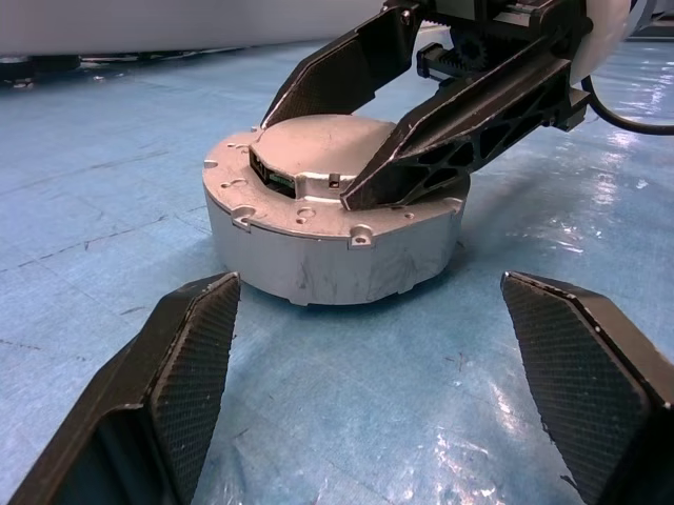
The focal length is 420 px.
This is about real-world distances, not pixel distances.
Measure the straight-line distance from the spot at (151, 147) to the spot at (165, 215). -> Just about 10.8 cm.
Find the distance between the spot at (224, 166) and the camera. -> Roughly 14.7 cm from the viewpoint.
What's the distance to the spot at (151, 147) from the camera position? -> Close to 27.8 cm.
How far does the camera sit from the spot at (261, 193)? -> 13.2 cm from the camera.
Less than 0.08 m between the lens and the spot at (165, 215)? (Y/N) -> N.
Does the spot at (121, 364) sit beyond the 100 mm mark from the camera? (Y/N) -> N.
